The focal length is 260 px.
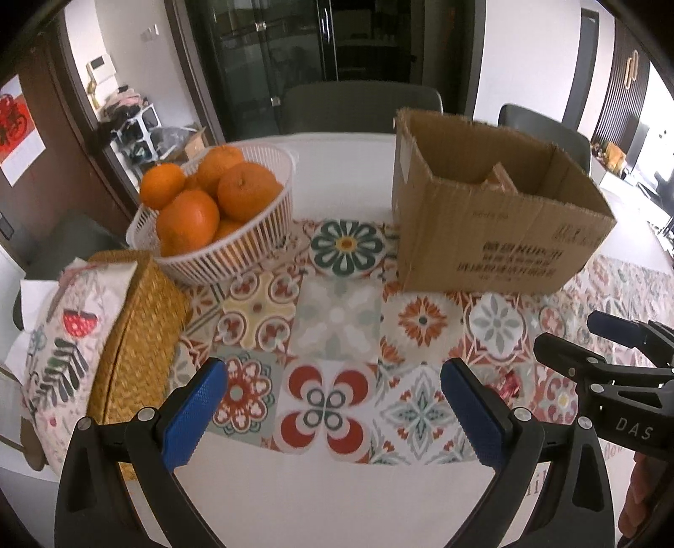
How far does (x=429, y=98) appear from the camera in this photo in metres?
0.430

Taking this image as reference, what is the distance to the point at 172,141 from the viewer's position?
1136 millimetres

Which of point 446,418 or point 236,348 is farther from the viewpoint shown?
point 236,348

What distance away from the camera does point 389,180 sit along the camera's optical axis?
398 mm

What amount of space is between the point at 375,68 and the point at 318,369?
172.2 cm

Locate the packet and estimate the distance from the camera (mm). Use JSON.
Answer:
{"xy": [510, 384], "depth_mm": 199}

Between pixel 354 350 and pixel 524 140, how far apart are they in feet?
1.092

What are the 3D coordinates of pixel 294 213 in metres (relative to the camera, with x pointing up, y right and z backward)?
(0.108, -0.059, -0.368)

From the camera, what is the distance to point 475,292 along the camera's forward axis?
27.3 centimetres

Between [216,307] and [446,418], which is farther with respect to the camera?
[216,307]

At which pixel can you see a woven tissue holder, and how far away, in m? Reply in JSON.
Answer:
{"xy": [135, 332], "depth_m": 0.198}

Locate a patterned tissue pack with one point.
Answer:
[63, 350]

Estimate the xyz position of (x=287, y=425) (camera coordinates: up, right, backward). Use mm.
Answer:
(-131, -44, -218)

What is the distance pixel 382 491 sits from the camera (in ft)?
0.581

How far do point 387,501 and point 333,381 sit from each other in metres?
0.132

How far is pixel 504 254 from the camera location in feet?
0.681

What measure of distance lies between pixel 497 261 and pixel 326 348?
0.635 feet

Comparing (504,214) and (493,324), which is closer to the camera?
(504,214)

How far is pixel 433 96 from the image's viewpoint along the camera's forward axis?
424 millimetres

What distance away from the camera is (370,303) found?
0.921ft
